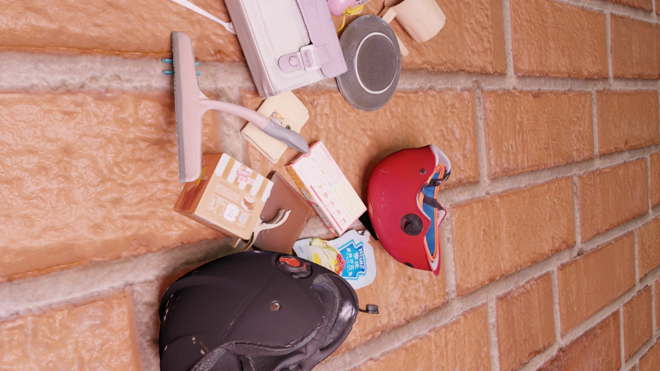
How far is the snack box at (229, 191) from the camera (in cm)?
68.8
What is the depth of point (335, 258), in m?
0.835
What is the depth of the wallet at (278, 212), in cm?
77.3
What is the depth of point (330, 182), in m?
0.815
